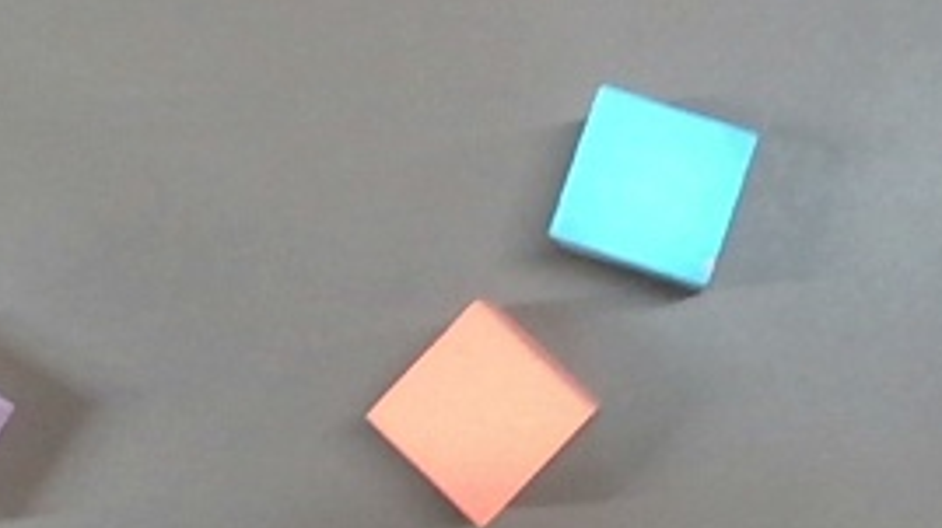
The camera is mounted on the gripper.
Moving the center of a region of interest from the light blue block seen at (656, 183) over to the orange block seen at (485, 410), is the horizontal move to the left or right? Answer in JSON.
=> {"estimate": "left"}
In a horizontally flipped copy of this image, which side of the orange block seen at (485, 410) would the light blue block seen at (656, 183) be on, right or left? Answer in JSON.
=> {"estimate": "left"}
